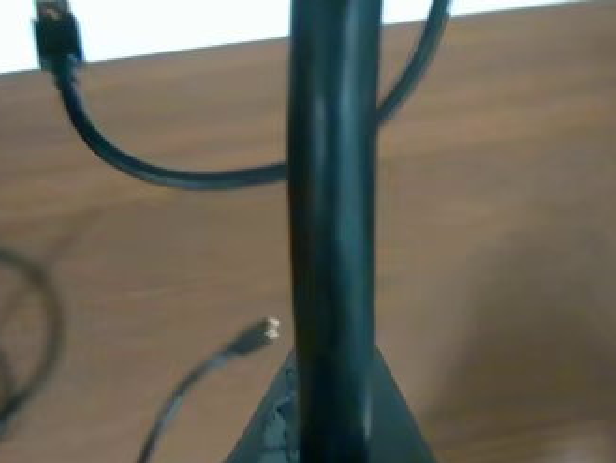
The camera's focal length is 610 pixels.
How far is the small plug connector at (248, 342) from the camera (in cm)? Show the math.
Physical size ≈ 4.5 cm
Endpoints: (230, 354), (278, 324)
Size in the image = √((278 - 230)² + (354 - 324)²) = 57 px
Distance = focal length · physical size / size in the image = 610 · 4.5 / 57 = 48.2 cm
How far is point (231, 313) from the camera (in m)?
0.507
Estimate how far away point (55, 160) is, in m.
0.546
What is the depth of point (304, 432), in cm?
6.3
